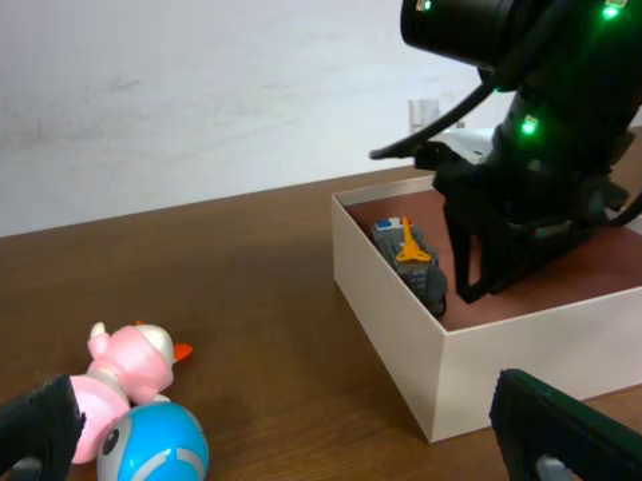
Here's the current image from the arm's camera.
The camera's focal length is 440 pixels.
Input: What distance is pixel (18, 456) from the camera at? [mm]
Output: roughly 71 mm
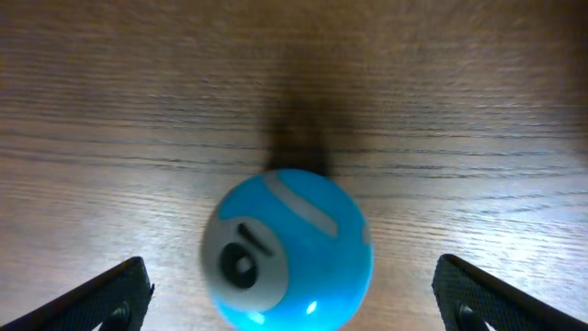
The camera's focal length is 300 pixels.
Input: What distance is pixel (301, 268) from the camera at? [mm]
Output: roughly 83 mm
